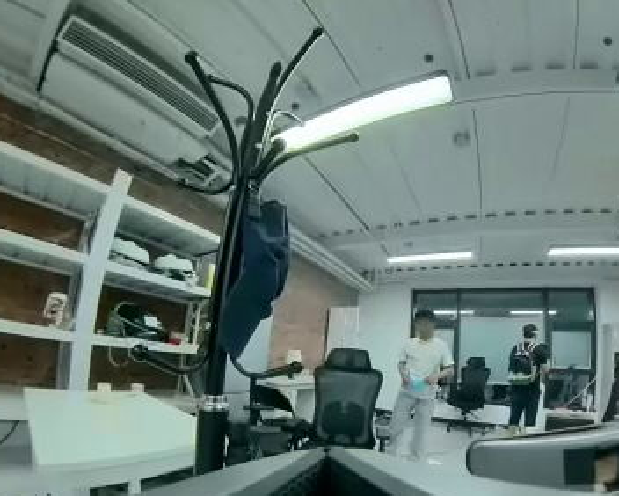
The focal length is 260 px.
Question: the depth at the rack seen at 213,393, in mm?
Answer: 353 millimetres.

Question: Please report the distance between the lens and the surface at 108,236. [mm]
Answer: 1361 millimetres.

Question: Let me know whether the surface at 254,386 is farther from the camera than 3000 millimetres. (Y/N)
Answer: N.

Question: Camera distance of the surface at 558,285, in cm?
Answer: 362.1 centimetres.

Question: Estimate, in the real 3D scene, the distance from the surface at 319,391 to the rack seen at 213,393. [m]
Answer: 1.587 metres.

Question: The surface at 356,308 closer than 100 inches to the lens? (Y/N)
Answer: N.

